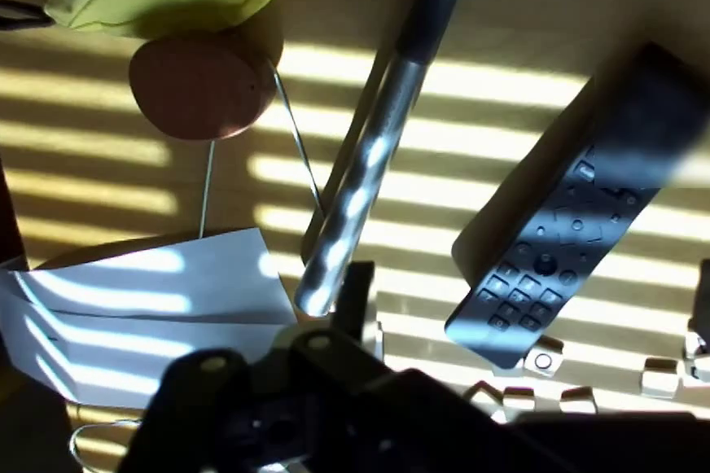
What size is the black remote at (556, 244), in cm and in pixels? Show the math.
Actual span ≈ 17.8 cm
Edges: (475, 352), (689, 71)
Apparent span = √((689 − 475)² + (352 − 71)²) = 353 px
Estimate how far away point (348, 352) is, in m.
0.112
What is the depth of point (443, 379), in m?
0.374
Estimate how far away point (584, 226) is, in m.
0.293
